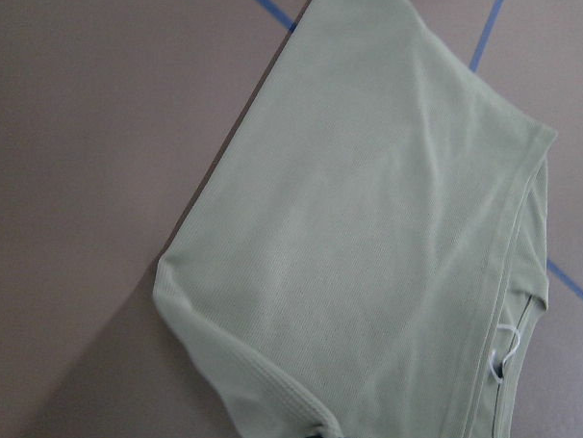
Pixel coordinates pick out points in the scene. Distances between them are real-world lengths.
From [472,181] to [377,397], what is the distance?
0.759 feet

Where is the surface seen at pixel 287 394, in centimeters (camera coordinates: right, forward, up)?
(-0.2, 21.2, -8.3)

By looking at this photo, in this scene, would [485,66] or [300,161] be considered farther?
[485,66]

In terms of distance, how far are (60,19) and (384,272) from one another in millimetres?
302

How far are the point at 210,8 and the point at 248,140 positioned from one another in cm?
10.4

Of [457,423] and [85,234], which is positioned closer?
[85,234]

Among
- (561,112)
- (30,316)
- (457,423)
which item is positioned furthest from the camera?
(561,112)

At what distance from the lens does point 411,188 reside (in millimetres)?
410

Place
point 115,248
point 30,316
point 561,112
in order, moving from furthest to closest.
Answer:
point 561,112 > point 115,248 > point 30,316

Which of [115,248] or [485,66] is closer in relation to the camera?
[115,248]

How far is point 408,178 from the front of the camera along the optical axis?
0.41 m

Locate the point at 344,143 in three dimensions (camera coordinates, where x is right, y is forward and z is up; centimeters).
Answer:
(4.6, 38.2, 6.4)

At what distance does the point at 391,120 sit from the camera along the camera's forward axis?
1.337 feet

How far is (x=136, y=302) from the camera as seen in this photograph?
28.6cm

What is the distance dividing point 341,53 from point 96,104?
0.21m

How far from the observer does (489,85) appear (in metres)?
0.49

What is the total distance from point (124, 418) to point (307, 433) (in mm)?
126

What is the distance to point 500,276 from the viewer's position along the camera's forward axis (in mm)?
450

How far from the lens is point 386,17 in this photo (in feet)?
1.39

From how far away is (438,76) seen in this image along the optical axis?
0.45 metres

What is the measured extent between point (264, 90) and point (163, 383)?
225 millimetres

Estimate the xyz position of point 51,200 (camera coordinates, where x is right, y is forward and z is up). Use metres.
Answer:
(-0.145, 0.273, 0.011)

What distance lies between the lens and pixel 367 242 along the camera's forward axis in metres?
0.38
